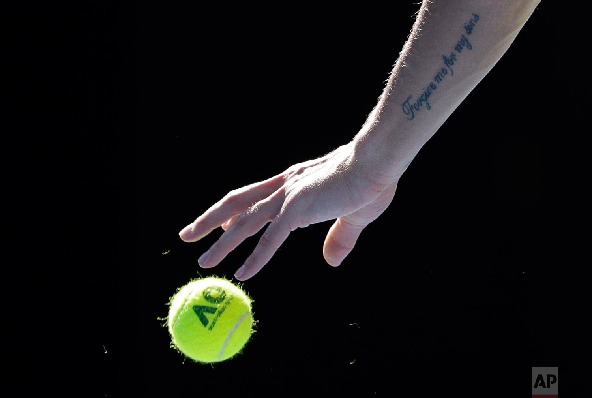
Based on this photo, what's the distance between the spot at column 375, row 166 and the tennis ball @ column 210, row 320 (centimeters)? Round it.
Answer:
The distance separating the spot at column 375, row 166 and the tennis ball @ column 210, row 320 is roughly 21 centimeters.
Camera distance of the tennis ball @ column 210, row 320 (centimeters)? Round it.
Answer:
Along the camera's viewing axis, the tennis ball @ column 210, row 320 is 57 centimeters out.
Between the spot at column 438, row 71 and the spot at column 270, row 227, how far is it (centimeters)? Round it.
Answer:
The distance from the spot at column 270, row 227 to the spot at column 438, row 71 is 13 centimeters.
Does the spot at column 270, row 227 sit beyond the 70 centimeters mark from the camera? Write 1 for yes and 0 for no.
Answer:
0
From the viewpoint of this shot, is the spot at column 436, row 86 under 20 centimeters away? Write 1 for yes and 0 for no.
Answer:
0
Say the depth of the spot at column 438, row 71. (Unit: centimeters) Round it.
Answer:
The spot at column 438, row 71 has a depth from the camera of 40 centimeters.
